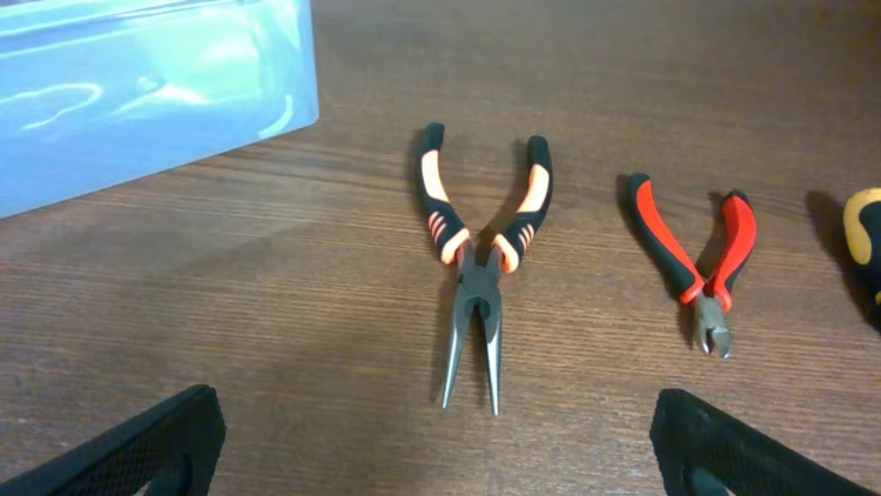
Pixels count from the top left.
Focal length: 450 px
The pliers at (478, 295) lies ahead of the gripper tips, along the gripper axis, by 10.7 centimeters.
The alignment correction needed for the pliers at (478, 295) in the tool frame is 1.9 centimeters to the right and 3.6 centimeters down.
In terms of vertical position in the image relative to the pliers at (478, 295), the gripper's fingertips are further down.
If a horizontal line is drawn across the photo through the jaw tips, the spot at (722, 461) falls below it.
